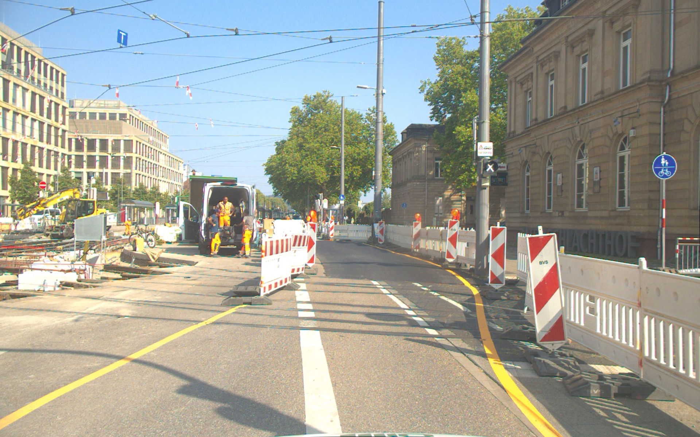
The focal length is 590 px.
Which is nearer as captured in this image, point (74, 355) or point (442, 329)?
point (74, 355)

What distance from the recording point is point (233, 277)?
1388 cm

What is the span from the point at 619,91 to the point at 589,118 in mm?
2701

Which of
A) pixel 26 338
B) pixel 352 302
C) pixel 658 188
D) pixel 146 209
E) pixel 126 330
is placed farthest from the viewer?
pixel 146 209

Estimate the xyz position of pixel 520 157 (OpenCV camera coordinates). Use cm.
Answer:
(939, -313, 3358)

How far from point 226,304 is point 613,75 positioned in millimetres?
19167

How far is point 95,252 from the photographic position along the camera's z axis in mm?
23011

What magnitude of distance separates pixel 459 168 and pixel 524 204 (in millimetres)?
19945

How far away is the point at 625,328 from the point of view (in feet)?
18.0

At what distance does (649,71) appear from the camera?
66.8 feet

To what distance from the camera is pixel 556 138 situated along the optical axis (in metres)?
27.8

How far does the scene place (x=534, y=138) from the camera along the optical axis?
30.4 meters

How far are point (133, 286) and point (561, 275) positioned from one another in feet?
29.2

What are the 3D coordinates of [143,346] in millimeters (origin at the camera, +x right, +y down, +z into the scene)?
(-2326, 1372, 6464)

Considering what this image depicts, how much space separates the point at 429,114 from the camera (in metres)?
61.1

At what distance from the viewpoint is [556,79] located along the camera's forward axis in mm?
28054

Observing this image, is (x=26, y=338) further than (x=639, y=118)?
No

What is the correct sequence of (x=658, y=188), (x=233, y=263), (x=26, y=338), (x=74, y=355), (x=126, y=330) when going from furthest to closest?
(x=658, y=188) > (x=233, y=263) > (x=126, y=330) > (x=26, y=338) > (x=74, y=355)

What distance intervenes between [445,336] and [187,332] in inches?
125

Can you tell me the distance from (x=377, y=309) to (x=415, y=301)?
1.10 meters

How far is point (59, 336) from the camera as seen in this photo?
700cm

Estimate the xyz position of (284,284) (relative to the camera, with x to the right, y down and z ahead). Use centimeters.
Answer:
(-144, 135, 1188)
